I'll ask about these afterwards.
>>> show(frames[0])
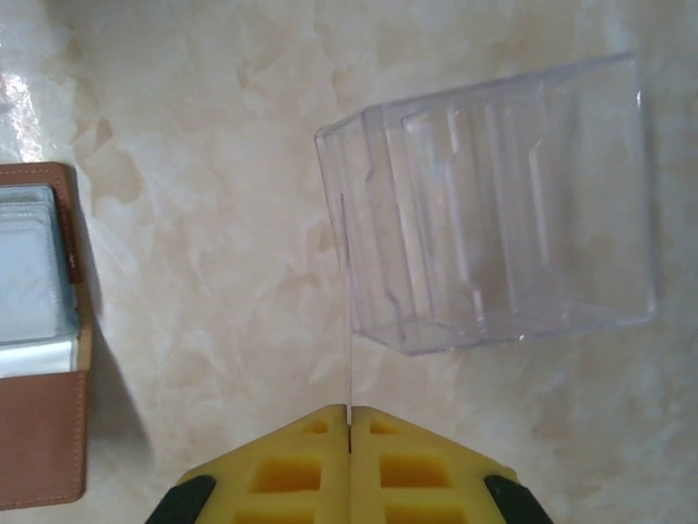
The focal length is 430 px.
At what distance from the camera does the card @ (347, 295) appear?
I'd say 22.3cm.
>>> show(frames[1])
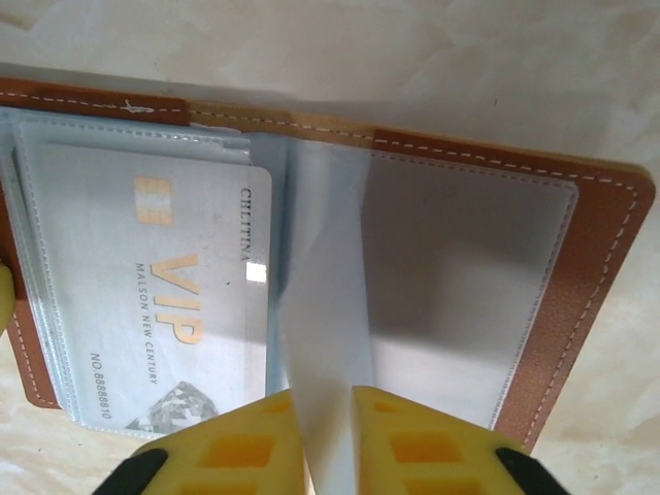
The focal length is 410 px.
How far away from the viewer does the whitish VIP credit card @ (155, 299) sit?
The depth is 11.3cm.
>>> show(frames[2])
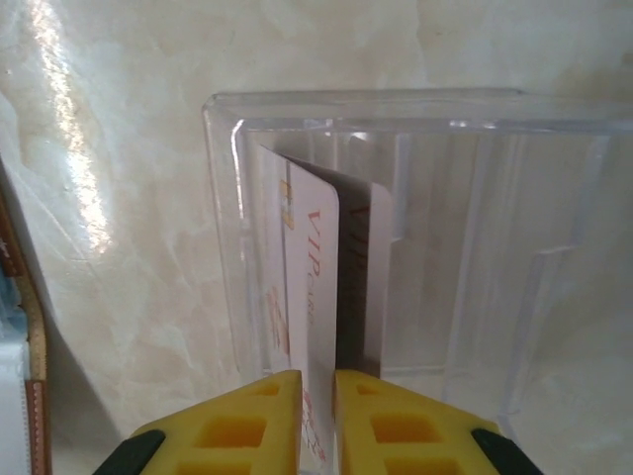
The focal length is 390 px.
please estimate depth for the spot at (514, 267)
It's 14.0cm away.
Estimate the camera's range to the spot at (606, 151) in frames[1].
Its depth is about 9.6cm.
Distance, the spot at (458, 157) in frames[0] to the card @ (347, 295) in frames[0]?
That's roughly 9.0cm.
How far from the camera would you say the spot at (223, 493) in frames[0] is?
Roughly 6.0cm.
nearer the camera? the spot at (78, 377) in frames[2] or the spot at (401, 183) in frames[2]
The spot at (401, 183) in frames[2] is nearer.
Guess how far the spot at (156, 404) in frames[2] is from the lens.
16.9cm, roughly.
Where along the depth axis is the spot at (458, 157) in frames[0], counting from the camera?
I'd say 21.7cm.
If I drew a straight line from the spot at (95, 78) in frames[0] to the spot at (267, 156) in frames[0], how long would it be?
About 8.6cm.
